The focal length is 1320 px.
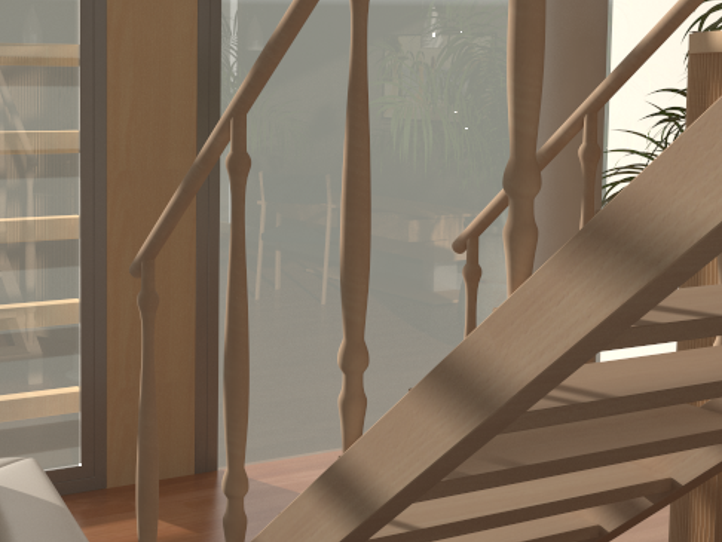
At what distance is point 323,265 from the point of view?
5256 mm

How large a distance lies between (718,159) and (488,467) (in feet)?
3.18

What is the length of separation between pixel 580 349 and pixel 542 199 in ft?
6.00

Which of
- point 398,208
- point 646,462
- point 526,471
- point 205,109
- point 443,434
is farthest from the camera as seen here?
point 398,208

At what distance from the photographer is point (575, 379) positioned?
2306 mm

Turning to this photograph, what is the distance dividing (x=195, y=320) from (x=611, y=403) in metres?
2.95

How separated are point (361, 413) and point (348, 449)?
2.6 inches

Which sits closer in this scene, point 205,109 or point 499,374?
point 499,374

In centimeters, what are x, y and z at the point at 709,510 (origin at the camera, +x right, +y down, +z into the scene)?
(82, 56, 320)

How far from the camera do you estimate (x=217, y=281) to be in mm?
4982

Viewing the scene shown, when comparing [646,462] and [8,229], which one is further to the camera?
[8,229]

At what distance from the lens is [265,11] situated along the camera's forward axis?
4.95 metres

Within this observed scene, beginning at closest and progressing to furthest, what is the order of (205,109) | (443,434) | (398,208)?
1. (443,434)
2. (205,109)
3. (398,208)

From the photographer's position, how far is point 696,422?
8.88 ft

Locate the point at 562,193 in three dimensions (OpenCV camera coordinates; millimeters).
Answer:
(537, -208, 3554)

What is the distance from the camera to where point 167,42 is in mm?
4724

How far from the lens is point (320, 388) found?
5.33m

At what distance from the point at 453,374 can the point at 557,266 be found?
11.4 inches

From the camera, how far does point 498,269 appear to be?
5.76 m

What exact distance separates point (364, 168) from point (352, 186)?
0.12 ft

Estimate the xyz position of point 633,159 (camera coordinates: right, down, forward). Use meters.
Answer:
(1.25, -0.52, 6.12)

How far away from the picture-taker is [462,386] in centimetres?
197
